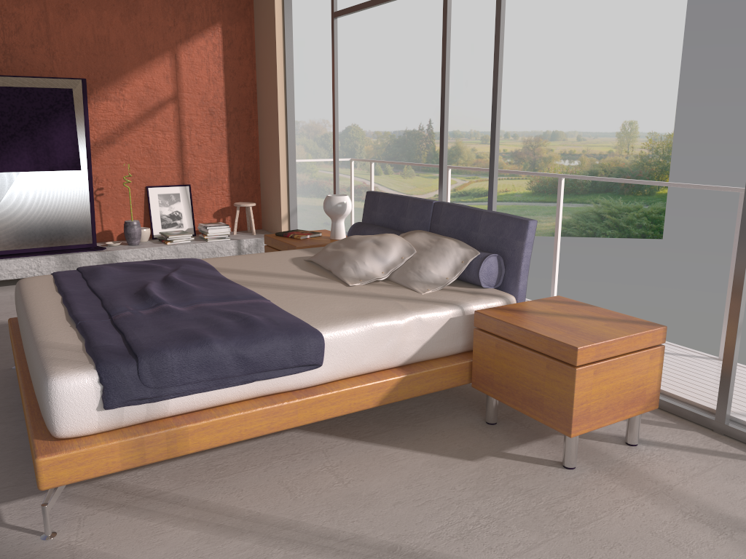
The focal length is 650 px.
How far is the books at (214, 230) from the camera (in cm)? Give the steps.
Endpoints: (198, 228), (230, 230)
Physical size ≈ 34.6 cm
Size in the image = sqrt((230 - 198)^2 + (230 - 228)^2) = 32 px
Distance from the camera = focal length * physical size / size in the image = 650 * 34.6 / 32 = 702.8 cm
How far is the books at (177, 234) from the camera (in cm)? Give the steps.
Endpoints: (160, 234), (192, 232)
Physical size ≈ 33.0 cm
Size in the image = sqrt((192 - 160)^2 + (234 - 232)^2) = 32 px
Distance from the camera = focal length * physical size / size in the image = 650 * 33.0 / 32 = 670.3 cm
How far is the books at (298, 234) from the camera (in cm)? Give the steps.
Endpoints: (275, 234), (322, 234)
Physical size ≈ 37.6 cm
Size in the image = 322 - 275 = 47 px
Distance from the camera = focal length * physical size / size in the image = 650 * 37.6 / 47 = 520.0 cm
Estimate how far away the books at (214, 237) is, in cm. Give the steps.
Endpoints: (198, 236), (229, 237)
Physical size ≈ 33.0 cm
Size in the image = sqrt((229 - 198)^2 + (237 - 236)^2) = 31 px
Distance from the camera = focal length * physical size / size in the image = 650 * 33.0 / 31 = 691.9 cm
